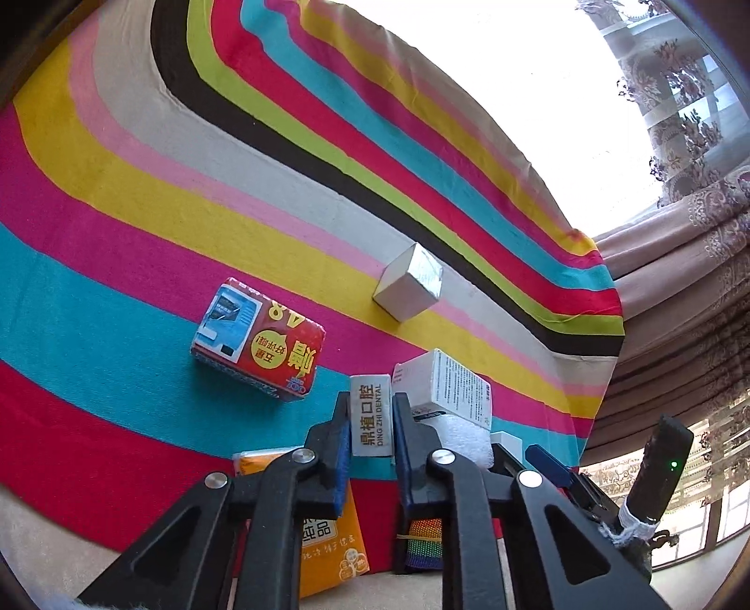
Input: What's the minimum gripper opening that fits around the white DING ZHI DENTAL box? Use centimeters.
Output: 1.6 centimetres, roughly.
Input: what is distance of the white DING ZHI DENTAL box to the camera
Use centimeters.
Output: Around 10.6 centimetres.
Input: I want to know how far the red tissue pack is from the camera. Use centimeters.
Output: Estimated at 11.8 centimetres.
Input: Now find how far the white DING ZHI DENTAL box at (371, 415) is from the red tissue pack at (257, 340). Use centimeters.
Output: Looks like 5.8 centimetres.
